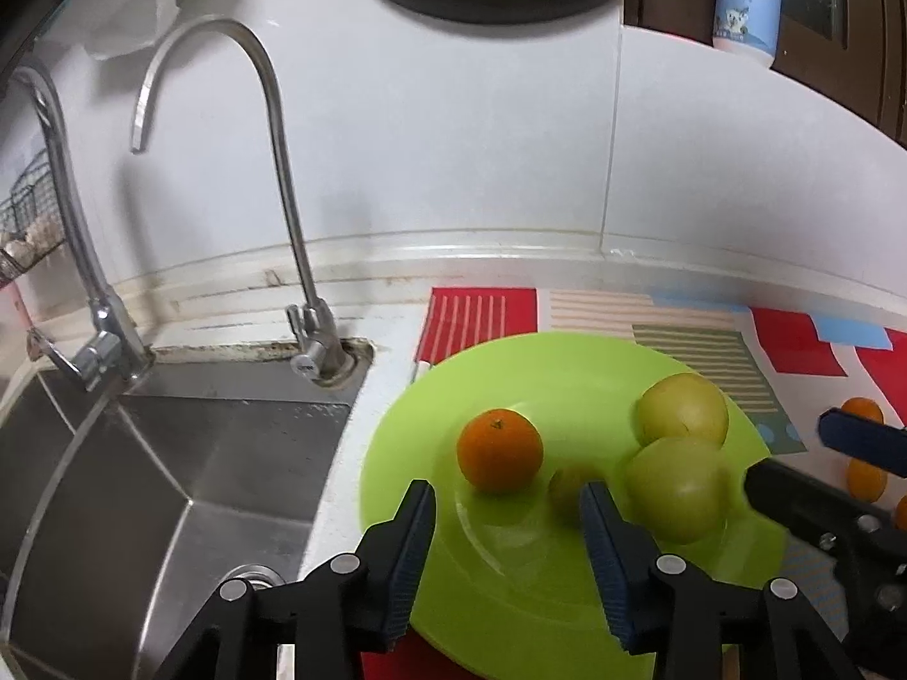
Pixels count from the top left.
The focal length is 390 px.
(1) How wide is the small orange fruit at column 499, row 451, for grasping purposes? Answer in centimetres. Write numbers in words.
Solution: four centimetres
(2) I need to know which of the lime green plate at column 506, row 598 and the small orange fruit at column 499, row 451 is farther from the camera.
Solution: the small orange fruit
